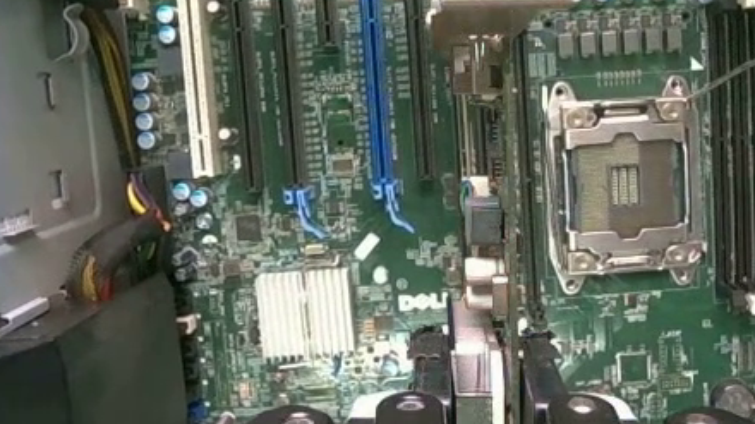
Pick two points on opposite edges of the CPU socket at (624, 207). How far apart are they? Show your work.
Physical size ≈ 8.3 cm
Edges: (618, 100), (628, 271)
Size in the image = √((628 - 618)² + (271 - 100)²) = 171 px
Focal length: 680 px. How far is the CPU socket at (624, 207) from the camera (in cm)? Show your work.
Depth = focal length × physical size / size in the image = 680 × 8.3 / 171 = 33.0 cm
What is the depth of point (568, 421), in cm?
11.0
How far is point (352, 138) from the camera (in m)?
0.321
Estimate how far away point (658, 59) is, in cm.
32.3
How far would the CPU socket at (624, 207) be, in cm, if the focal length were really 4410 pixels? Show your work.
Depth = focal length × physical size / size in the image = 4410 × 8.3 / 171 = 214.1 cm
